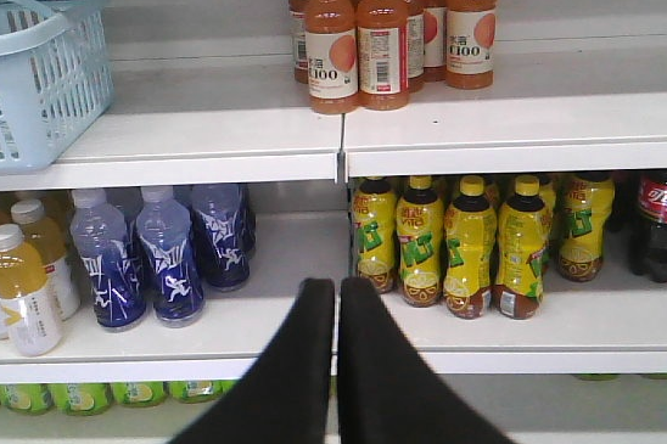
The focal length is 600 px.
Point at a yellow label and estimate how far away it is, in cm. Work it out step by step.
Pixel: (371, 208)
Opposite edges: (356, 240), (394, 241)
Size in the image = sqrt((394 - 356)^2 + (241 - 240)^2) = 38 px
Real size ≈ 5.5 cm
Distance from the camera = focal length * real size / size in the image = 600 * 5.5 / 38 = 86.8 cm
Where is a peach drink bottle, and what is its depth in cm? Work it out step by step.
Pixel: (331, 45)
Opposite edges: (306, 29), (355, 27)
Size in the image = sqrt((355 - 306)^2 + (29 - 27)^2) = 49 px
Real size ≈ 5.9 cm
Distance from the camera = focal length * real size / size in the image = 600 * 5.9 / 49 = 72.2 cm
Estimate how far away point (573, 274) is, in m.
0.894
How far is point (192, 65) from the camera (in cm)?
97.7
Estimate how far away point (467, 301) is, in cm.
82.6
